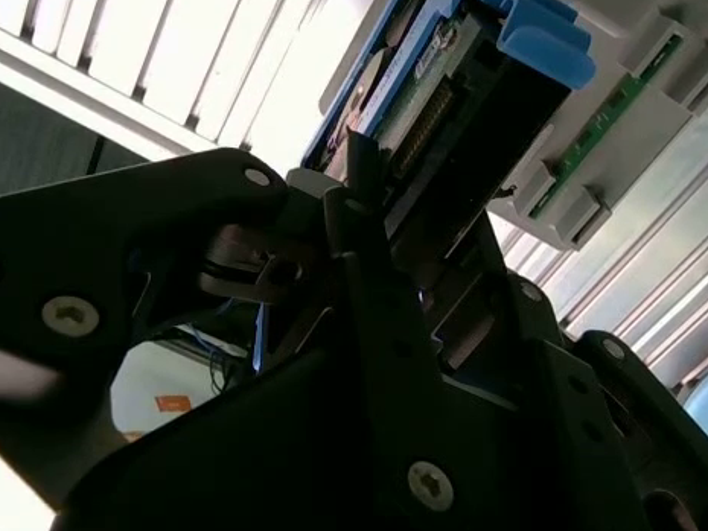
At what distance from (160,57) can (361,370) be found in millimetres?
368

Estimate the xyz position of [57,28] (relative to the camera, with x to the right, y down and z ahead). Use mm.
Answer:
(-193, -155, 385)

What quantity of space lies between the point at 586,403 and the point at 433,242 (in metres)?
0.057

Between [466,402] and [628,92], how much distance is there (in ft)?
1.053

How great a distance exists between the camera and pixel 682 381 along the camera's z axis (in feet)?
1.585

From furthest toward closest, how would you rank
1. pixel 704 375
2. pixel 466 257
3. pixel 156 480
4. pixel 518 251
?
pixel 704 375 > pixel 518 251 > pixel 466 257 > pixel 156 480

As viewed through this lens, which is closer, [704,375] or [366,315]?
[366,315]

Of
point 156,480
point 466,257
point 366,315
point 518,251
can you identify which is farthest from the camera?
point 518,251

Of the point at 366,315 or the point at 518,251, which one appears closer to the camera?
the point at 366,315

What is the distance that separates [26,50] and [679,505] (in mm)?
441

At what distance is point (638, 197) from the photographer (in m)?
0.408

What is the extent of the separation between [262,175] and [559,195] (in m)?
0.305

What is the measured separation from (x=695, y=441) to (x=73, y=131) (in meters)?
1.424

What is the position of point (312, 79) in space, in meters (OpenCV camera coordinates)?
(-0.027, -0.121, 0.388)

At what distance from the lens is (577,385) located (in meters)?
0.095

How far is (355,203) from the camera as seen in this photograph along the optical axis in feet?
0.392

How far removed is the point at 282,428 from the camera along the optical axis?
0.074m

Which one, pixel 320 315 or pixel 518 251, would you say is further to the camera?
pixel 518 251

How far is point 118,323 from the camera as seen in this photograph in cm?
7.3

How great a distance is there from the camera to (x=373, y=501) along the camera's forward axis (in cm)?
6.4

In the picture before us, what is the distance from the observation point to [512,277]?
0.129 metres

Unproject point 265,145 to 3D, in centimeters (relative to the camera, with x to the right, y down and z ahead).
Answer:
(-6.1, -8.3, 41.5)

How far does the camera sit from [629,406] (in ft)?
0.364
